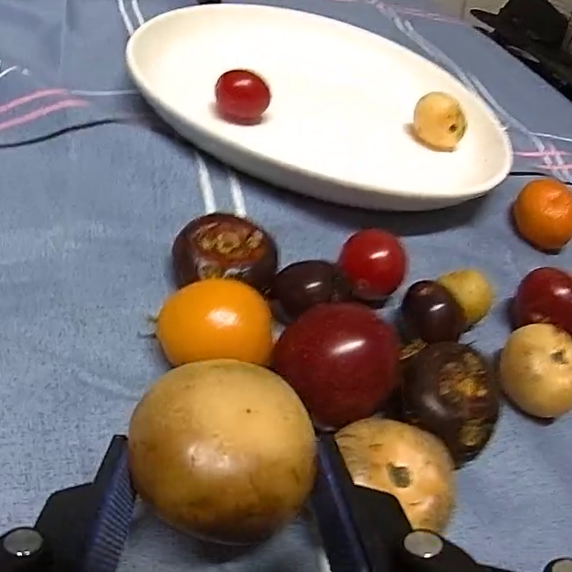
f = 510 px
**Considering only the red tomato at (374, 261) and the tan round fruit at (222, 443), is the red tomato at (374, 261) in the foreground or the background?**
the background

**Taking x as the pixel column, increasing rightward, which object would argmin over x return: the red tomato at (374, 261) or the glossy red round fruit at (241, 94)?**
the glossy red round fruit

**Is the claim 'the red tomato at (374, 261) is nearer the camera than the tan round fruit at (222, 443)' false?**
yes

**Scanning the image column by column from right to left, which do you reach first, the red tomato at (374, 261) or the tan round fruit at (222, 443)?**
the red tomato

